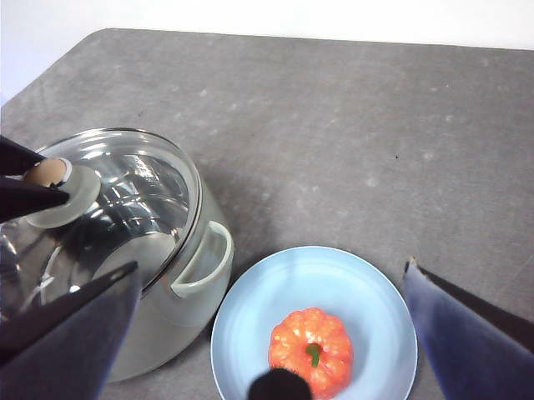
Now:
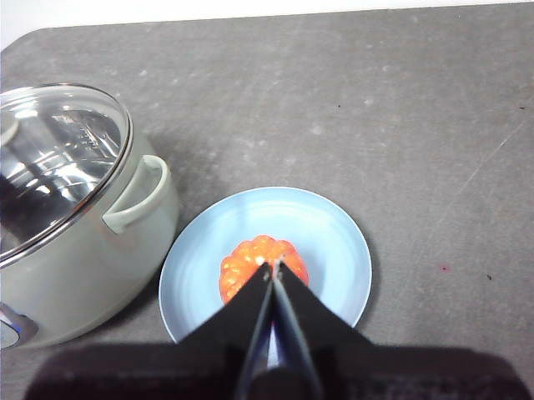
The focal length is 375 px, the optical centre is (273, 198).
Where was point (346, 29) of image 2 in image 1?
[411, 65]
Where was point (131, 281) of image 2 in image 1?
[188, 333]
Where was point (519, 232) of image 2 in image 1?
out of view
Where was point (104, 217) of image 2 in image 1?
[173, 286]
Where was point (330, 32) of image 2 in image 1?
[394, 66]
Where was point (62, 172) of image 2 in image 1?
[126, 205]
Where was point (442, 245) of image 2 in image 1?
hidden
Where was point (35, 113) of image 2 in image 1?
[109, 156]
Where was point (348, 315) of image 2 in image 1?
[389, 398]
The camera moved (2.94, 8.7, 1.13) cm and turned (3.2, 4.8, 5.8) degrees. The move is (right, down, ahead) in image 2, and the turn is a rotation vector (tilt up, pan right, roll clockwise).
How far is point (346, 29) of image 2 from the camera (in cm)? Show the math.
Match in image 1: (411, 65)
Lens distortion: small
With the camera's turn undone = (411, 65) rotated by (-3.2, -4.8, -5.8) degrees = (362, 80)
Parallax in y = 80 - 29 = 51 px
Pixels from centre = 80 - 198 = -118 px
Depth = (focal length * move down - pixels from centre * move ahead) / parallax = (375 * 8.7 - (-118) * 1.13) / 51 = (3262.5 - (-133.34)) / 51 = 3395.84 / 51 = 66.6 cm
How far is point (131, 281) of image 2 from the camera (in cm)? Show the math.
Match in image 1: (188, 333)
Lens distortion: small
With the camera's turn undone = (188, 333) rotated by (-3.2, -4.8, -5.8) degrees = (168, 370)
Parallax in y = 370 - 281 = 89 px
Pixels from centre = 370 - 198 = 172 px
Depth = (focal length * move down - pixels from centre * move ahead) / parallax = (375 * 8.7 - 172 * 1.13) / 89 = (3262.5 - 194.36) / 89 = 3068.14 / 89 = 34.5 cm
